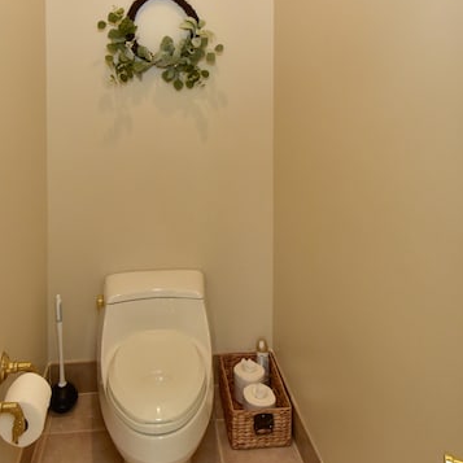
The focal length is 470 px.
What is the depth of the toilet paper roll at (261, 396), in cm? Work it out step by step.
Endpoints: (242, 397), (275, 397)
True span ≈ 13.7 cm
Apparent span = 275 - 242 = 33 px
Depth = focal length · true span / apparent span = 470 · 13.7 / 33 = 195.1 cm
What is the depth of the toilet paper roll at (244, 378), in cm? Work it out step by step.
Endpoints: (243, 357), (243, 403)
True span ≈ 19.9 cm
Apparent span = 403 - 357 = 46 px
Depth = focal length · true span / apparent span = 470 · 19.9 / 46 = 203.3 cm
